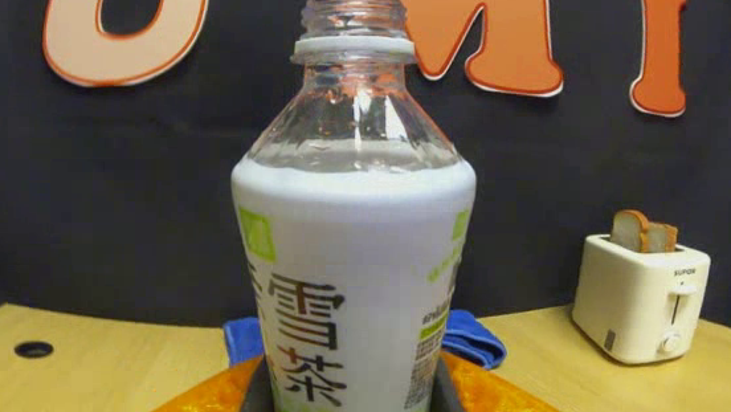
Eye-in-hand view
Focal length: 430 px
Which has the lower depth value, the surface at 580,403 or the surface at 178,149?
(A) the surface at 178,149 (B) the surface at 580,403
(B) the surface at 580,403
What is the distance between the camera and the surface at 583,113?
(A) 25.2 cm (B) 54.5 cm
(B) 54.5 cm
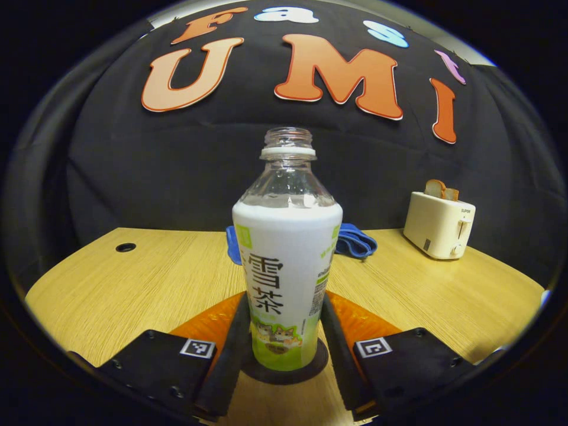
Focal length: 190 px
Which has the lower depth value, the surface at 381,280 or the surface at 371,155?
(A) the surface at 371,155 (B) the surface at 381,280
(B) the surface at 381,280
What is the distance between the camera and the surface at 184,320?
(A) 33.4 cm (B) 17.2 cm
(B) 17.2 cm
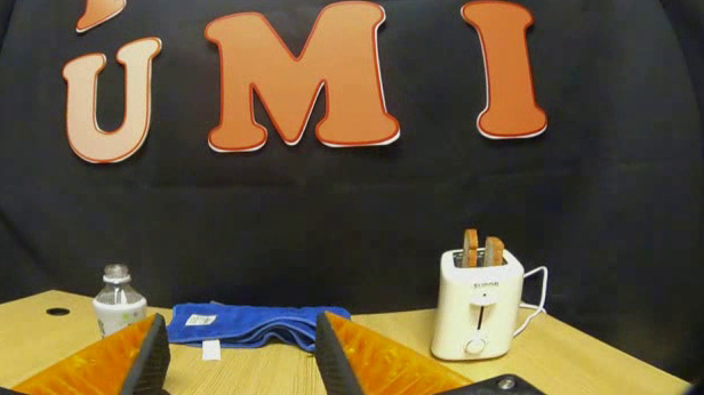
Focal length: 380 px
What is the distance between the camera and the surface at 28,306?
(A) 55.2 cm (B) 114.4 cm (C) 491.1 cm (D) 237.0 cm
(A) 55.2 cm
